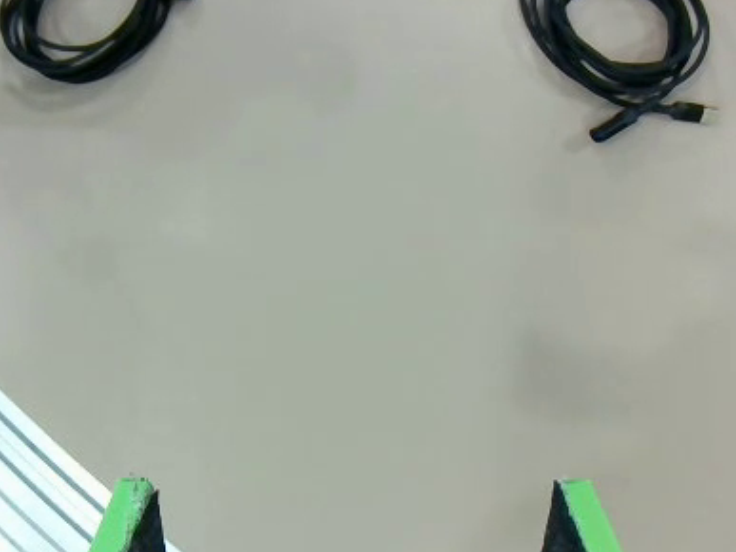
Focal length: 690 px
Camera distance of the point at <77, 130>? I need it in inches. 17.6in.
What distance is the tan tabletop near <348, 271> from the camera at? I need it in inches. 17.0in.
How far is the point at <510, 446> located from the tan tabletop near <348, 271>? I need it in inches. 5.9in.
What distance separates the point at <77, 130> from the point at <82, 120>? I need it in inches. 0.3in.
